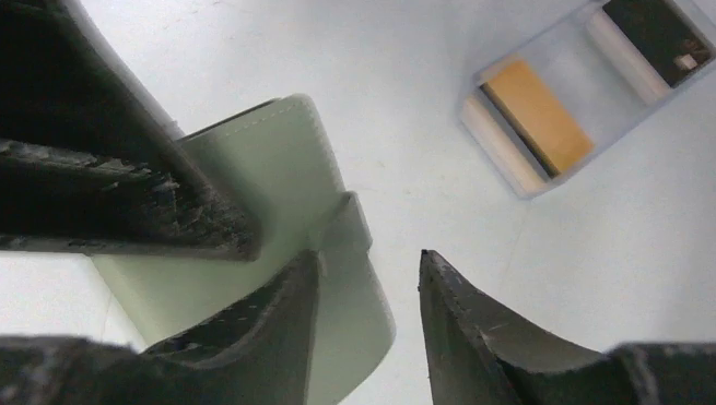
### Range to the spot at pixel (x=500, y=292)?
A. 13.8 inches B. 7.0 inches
A

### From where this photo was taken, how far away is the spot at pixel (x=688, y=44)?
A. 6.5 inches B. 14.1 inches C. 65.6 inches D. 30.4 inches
B

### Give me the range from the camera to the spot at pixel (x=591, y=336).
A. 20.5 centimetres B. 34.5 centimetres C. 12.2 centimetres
B

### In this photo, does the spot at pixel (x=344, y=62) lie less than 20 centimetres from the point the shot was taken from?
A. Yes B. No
B

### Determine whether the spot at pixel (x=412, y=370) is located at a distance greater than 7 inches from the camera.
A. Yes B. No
A

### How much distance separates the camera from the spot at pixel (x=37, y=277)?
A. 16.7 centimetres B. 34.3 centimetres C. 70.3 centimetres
B

